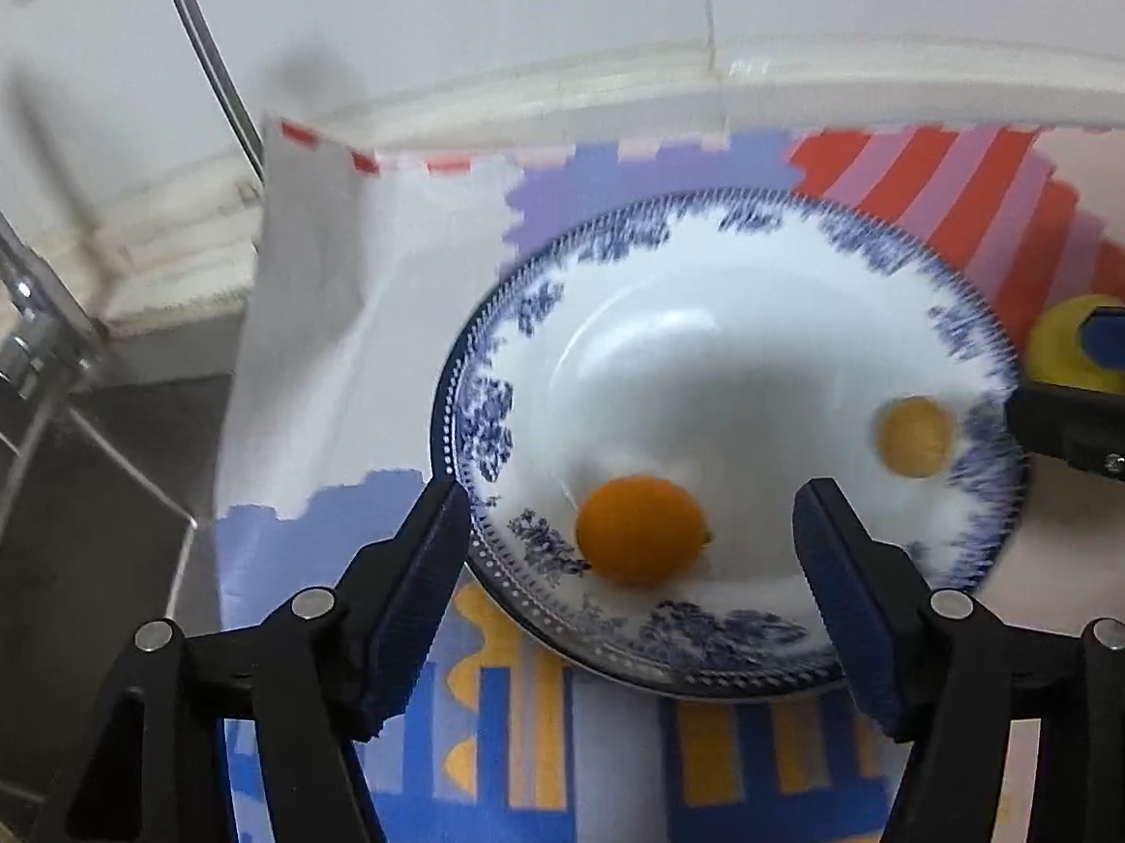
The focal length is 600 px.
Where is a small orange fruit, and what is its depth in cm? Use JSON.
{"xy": [640, 531], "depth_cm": 15.5}
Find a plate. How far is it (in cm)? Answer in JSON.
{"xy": [722, 343], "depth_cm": 22.8}
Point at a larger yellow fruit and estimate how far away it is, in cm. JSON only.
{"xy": [1054, 356], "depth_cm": 16.9}
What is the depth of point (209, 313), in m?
0.32
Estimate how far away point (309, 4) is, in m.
0.26
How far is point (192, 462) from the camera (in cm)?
25.3
